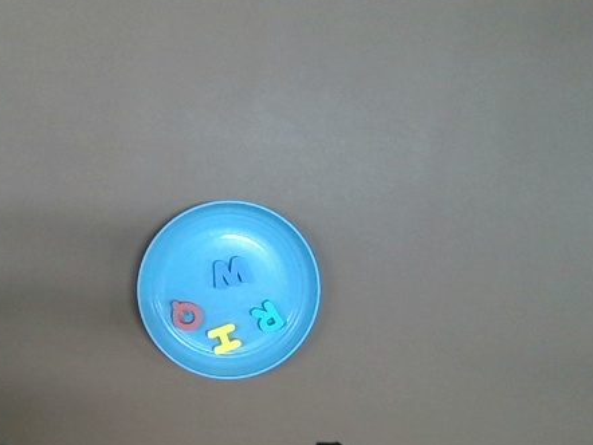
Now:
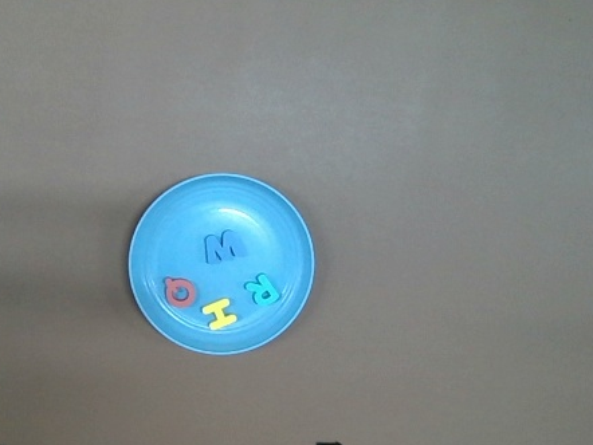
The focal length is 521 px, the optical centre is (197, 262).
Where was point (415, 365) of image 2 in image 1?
[414, 397]
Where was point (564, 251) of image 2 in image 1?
[563, 290]
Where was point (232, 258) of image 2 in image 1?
[239, 283]
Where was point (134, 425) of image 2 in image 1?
out of view
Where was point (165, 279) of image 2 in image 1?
[172, 302]
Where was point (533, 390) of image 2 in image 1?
[530, 427]
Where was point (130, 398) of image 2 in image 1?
[131, 419]
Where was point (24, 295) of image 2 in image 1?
[32, 311]
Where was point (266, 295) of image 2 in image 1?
[271, 322]
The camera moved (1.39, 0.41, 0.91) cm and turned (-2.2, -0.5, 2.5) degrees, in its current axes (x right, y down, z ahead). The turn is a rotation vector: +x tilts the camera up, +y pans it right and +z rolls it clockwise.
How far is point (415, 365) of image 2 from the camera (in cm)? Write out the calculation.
Match in image 1: (414, 397)
Lens distortion: small
Corrected for the turn = (414, 397) rotated by (2.2, 0.5, -2.5) degrees = (423, 367)
Shift in x = 423 − 415 = 8 px, too small to triangulate
Depth by eye ≈ 59.7 cm
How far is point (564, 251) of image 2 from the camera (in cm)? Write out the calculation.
Match in image 1: (563, 290)
Lens distortion: small
Corrected for the turn = (563, 290) rotated by (2.2, 0.5, -2.5) degrees = (570, 254)
Shift in x = 570 − 564 = 6 px, too small to triangulate
Depth by eye ≈ 57.0 cm
